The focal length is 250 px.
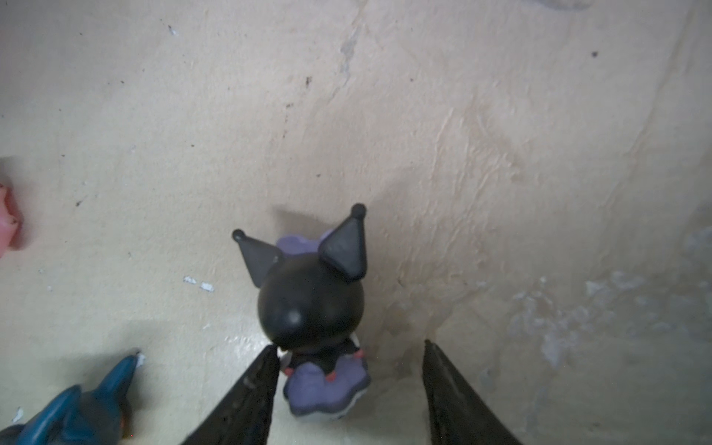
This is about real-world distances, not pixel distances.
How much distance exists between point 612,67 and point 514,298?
89 mm

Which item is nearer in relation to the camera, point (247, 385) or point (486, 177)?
point (247, 385)

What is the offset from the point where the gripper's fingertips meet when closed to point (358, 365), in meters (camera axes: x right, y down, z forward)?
(0.003, -0.004, -0.009)

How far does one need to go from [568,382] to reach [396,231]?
0.08 metres

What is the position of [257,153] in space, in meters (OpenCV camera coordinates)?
(-0.044, -0.028, 0.115)

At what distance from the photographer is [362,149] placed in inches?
4.24

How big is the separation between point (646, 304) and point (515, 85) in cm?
8.9

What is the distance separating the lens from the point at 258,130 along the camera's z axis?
0.380ft

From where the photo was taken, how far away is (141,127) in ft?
0.41

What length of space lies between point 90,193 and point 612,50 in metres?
0.24

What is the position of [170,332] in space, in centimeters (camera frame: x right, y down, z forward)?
(-8.7, 5.1, 12.0)

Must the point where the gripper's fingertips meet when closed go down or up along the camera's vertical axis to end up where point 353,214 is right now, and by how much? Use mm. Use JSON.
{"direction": "up", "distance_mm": 52}

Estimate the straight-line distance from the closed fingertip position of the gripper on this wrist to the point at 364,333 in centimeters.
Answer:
1.4

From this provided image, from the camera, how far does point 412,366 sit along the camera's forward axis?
0.335 feet

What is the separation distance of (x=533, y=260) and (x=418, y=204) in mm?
48

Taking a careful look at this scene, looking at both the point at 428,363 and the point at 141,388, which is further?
the point at 141,388

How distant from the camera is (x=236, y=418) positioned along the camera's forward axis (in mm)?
63

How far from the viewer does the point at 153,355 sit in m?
0.12

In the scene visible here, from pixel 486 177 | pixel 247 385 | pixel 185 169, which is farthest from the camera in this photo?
pixel 185 169

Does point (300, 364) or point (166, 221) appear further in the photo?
point (166, 221)

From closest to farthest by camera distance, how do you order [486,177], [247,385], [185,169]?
[247,385] → [486,177] → [185,169]

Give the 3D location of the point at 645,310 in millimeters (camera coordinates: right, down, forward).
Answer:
(105, 31, 90)

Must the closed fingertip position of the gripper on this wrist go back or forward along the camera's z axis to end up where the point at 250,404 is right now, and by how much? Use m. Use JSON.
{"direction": "back", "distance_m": 0.025}

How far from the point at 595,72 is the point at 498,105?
36mm

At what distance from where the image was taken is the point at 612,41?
0.09 m

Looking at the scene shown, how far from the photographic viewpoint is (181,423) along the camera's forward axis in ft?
0.39

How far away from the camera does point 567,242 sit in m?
0.09
